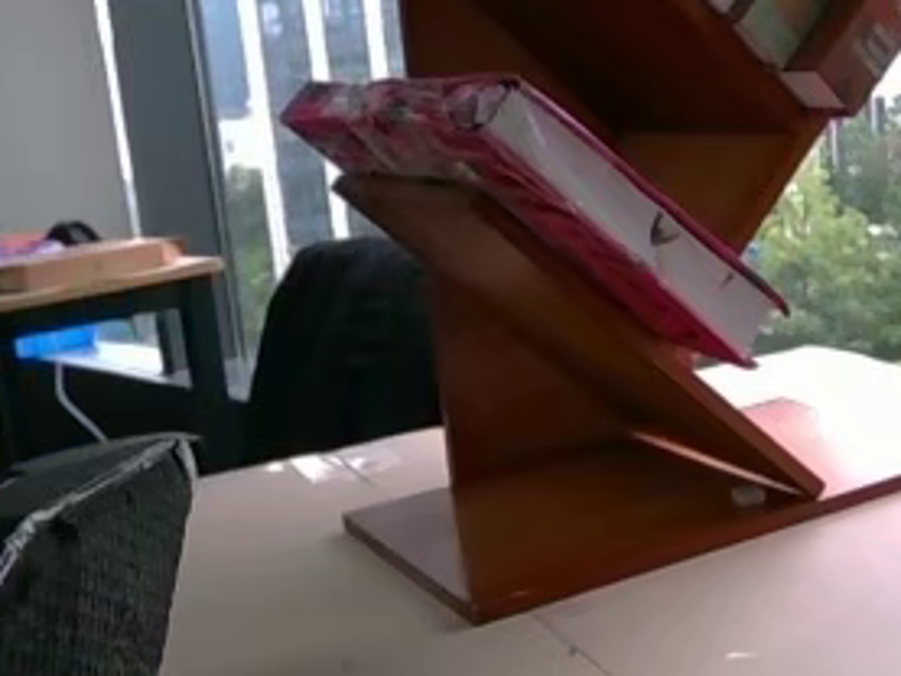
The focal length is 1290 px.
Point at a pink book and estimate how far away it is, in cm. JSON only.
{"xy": [535, 186], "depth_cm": 45.2}
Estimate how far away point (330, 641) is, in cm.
50.5
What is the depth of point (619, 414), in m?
0.651
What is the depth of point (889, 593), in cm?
47.6
